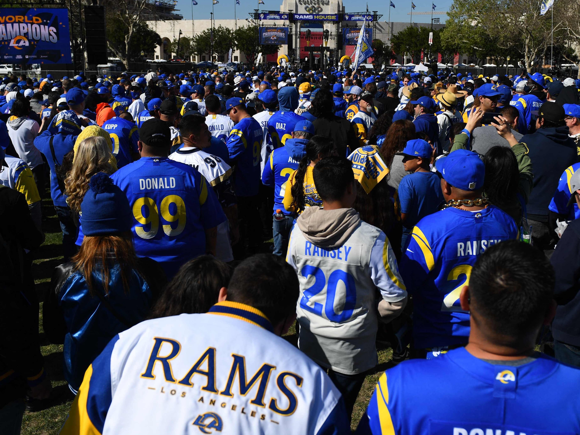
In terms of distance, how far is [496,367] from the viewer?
159 centimetres

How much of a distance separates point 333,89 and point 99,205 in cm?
1169

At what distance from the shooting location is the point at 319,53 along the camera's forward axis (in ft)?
260

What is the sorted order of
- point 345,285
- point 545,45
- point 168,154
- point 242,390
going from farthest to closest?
point 545,45
point 168,154
point 345,285
point 242,390

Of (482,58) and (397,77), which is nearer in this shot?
(397,77)

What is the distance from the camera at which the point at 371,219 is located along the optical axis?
4530 mm

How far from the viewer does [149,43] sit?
247ft

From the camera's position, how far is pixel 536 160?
20.1 feet

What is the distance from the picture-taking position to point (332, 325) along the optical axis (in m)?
3.14

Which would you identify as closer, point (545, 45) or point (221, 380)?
point (221, 380)

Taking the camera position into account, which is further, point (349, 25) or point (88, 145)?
point (349, 25)

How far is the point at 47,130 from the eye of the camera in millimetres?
7314

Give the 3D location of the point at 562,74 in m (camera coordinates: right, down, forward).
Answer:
(17.08, -9.00, 33.92)

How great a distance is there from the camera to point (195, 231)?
4.26 m

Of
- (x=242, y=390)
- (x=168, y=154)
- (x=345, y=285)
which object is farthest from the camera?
(x=168, y=154)

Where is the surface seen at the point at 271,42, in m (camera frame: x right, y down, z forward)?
(-1.86, -17.17, 53.40)

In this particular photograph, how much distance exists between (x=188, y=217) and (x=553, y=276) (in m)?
2.93

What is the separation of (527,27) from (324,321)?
51.9 meters

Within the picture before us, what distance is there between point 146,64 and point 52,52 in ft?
105

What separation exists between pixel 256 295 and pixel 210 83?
47.6 ft

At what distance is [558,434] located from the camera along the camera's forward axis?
1.53 metres

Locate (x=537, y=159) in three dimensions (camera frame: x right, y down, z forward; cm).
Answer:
(279, -66, 613)

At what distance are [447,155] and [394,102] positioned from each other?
757cm
